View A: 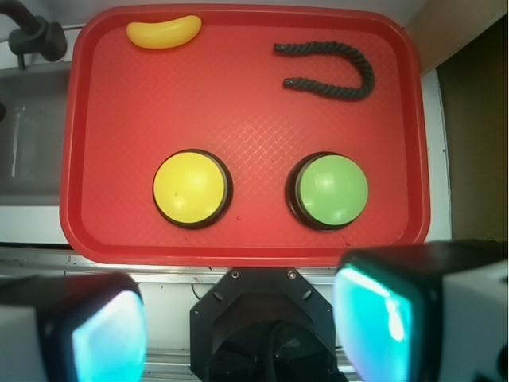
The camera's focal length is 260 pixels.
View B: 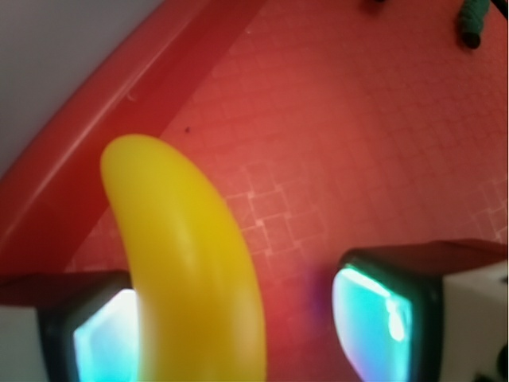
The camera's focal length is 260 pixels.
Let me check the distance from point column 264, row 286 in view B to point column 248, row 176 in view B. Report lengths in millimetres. Straight line: 29 millimeters.
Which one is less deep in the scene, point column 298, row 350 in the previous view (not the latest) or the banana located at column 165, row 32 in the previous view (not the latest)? Point column 298, row 350 in the previous view (not the latest), by the look of it.
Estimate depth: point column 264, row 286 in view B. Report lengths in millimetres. Close to 65 millimeters.
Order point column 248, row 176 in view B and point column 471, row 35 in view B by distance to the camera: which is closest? Point column 248, row 176 in view B is nearer the lens.
